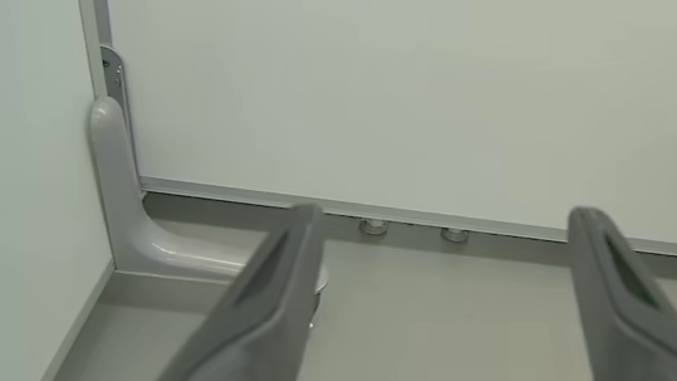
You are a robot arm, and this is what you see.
Query: The point at (673, 136) — depth?
Result: 25.3 in
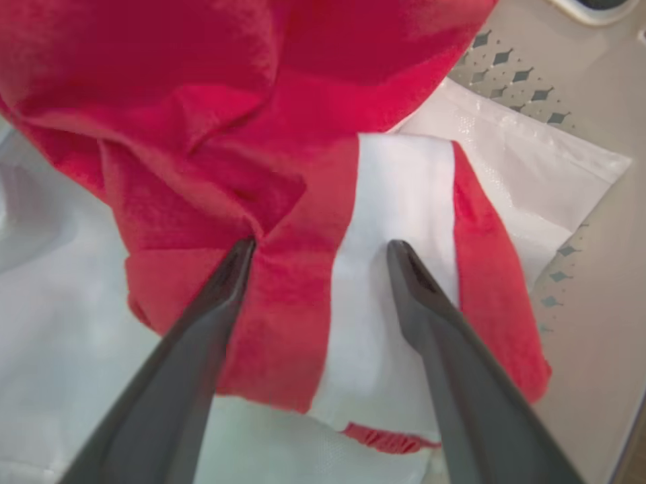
Query: The point at (457, 213) — depth?
Result: 4.1 in
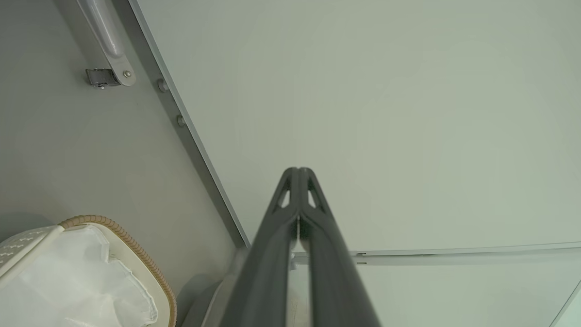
Query: The point at (502, 241) — depth?
Result: 28.3 in
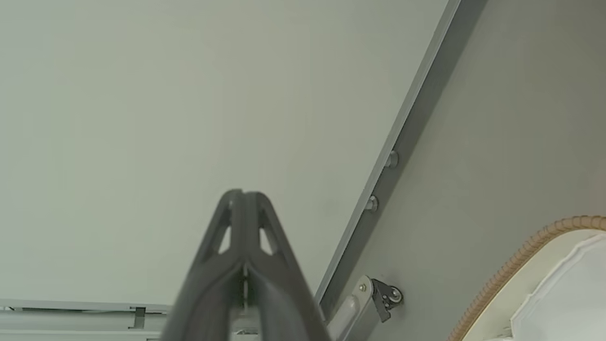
Query: The basket @ (512, 268) — depth?
Result: 16.7 in
